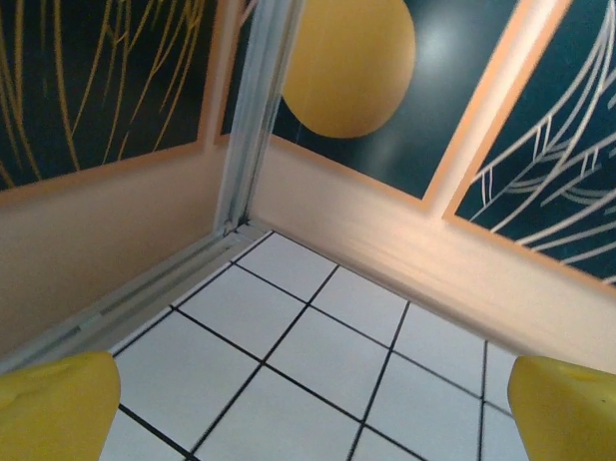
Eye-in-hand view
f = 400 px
camera range to pixel [369, 392]: 35.7 centimetres.
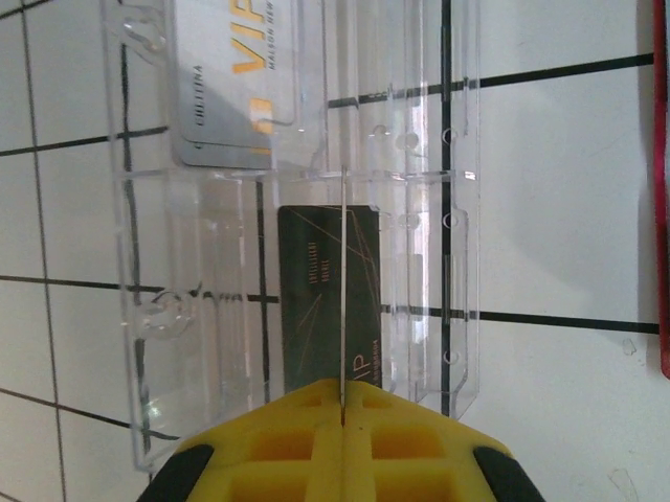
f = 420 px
camera range to pixel [142, 448]: 28.6 centimetres.
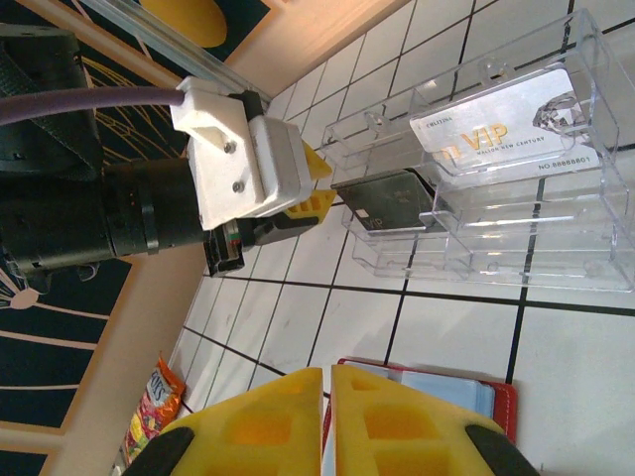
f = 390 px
camera range to pixel [454, 153]: 23.1 centimetres.
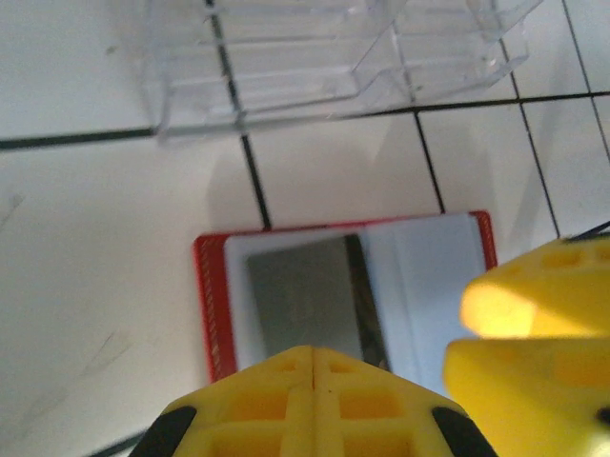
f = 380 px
camera range to pixel [123, 421]: 11.8 centimetres.
